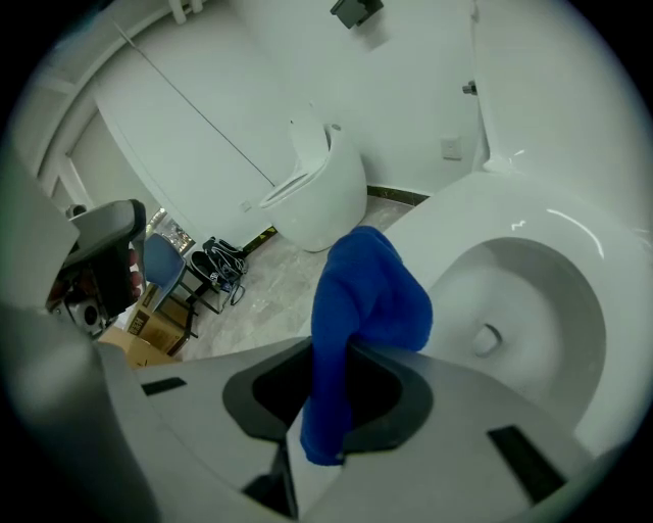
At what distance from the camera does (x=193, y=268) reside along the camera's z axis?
1.052 metres

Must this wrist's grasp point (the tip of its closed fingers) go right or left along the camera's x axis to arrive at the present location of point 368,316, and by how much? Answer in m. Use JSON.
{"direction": "right", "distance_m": 0.032}

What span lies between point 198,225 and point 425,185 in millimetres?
1801

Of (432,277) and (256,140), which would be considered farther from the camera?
(256,140)

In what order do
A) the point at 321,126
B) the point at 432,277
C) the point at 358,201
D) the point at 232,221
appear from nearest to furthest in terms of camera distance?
1. the point at 432,277
2. the point at 321,126
3. the point at 358,201
4. the point at 232,221

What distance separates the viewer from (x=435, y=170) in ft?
1.877

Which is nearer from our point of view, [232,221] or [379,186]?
[379,186]

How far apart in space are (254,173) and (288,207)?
845 mm

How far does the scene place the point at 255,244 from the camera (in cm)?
147.4

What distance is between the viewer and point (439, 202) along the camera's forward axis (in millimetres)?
163

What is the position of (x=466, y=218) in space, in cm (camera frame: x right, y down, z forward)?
(16.5, -5.3, 14.6)

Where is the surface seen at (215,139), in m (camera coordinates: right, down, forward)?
(-0.947, -1.016, 0.892)

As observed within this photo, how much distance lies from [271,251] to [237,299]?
18.95 inches

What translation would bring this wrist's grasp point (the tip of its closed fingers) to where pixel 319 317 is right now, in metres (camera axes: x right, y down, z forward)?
(0.000, -0.018, -0.013)

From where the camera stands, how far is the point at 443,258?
0.145 metres

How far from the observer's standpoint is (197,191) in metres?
1.030

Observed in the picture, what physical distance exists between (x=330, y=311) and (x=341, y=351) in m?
0.028

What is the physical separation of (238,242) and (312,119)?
1.280m

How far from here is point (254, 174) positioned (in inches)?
46.37

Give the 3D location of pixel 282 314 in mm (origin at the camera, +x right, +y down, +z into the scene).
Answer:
(-250, 270, 757)

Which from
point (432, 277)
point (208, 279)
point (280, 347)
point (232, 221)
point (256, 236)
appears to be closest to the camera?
point (280, 347)

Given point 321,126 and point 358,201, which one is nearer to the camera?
point 321,126

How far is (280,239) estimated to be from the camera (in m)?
1.351

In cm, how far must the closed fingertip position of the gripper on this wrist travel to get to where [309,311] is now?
62.0

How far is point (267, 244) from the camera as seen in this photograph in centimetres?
141.0

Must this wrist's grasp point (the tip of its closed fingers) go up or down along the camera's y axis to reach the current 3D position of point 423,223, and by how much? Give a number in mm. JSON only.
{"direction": "up", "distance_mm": 99}

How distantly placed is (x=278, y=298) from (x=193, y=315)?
1.232m
